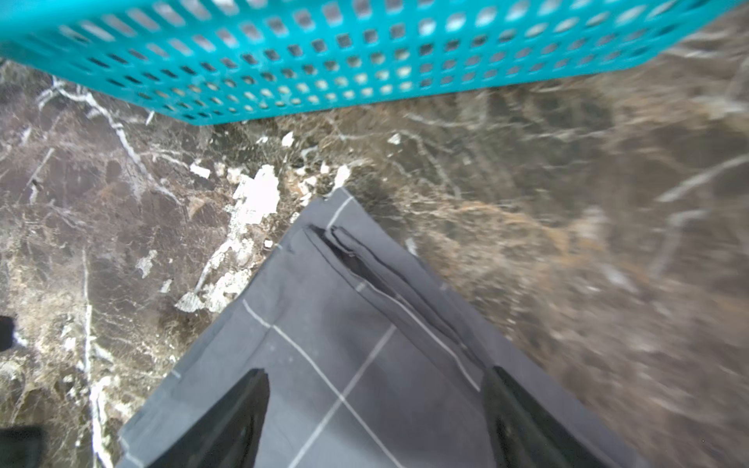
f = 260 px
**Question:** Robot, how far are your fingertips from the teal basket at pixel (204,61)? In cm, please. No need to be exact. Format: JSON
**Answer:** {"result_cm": 14}

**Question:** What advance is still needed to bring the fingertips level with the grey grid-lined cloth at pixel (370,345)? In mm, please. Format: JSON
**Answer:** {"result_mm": 38}

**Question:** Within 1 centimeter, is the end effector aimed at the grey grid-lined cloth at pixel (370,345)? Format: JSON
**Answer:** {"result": false}

